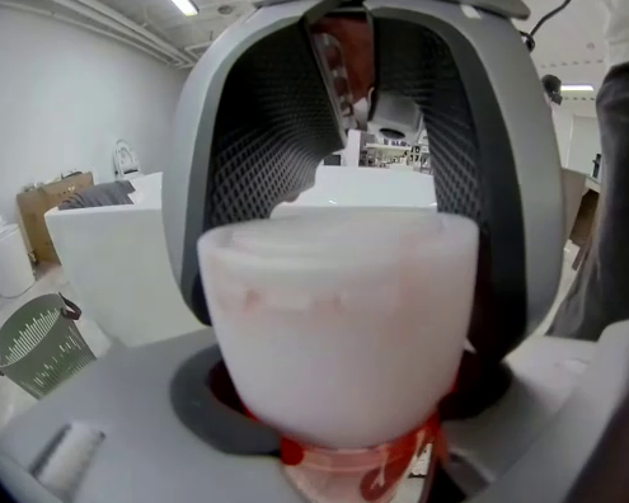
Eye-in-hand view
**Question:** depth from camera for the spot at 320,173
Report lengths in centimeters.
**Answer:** about 87.2 centimeters

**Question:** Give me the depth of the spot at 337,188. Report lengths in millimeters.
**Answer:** about 865 millimeters

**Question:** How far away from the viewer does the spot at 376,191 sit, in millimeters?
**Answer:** about 854 millimeters

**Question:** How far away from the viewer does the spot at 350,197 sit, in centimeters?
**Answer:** about 86.0 centimeters

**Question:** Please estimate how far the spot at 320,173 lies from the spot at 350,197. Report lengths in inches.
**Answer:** about 7.4 inches

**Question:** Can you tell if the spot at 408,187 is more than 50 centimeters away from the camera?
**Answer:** yep

